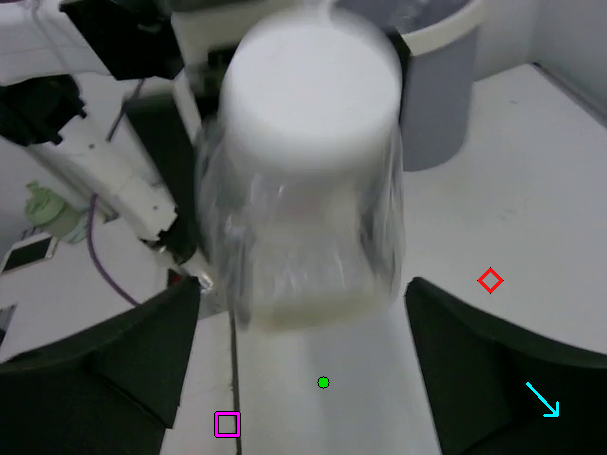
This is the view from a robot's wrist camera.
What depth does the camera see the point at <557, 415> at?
60 millimeters.
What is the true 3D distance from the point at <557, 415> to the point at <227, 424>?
543 millimeters.
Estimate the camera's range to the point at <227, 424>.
521 millimeters.
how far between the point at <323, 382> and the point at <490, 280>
279 millimeters.
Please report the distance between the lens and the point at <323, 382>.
519 millimeters.
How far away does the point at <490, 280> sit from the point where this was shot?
534 millimeters.
